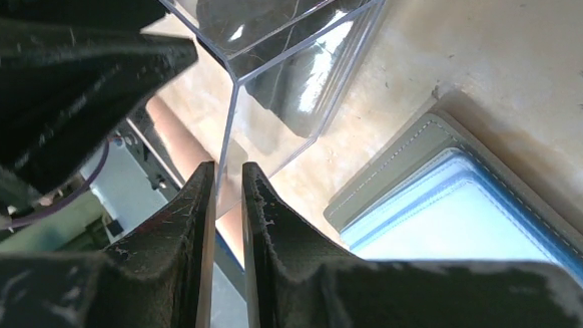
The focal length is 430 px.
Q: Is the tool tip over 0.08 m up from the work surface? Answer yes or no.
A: No
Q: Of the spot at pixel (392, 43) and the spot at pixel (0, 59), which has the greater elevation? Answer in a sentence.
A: The spot at pixel (0, 59) is higher.
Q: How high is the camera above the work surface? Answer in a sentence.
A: The camera is at 0.111 m.
